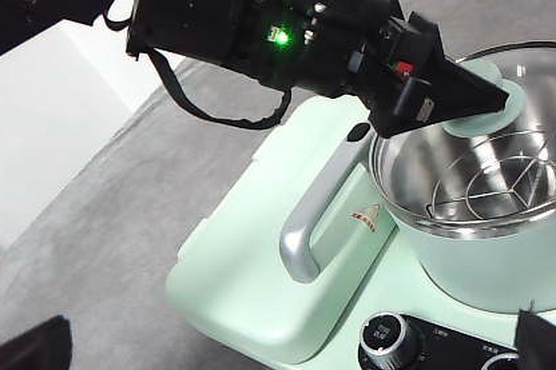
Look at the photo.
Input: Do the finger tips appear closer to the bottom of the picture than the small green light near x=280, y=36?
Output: Yes.
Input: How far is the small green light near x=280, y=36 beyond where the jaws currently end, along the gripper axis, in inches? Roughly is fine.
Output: That'd be 8 in.
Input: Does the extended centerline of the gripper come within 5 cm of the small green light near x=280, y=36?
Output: Yes.
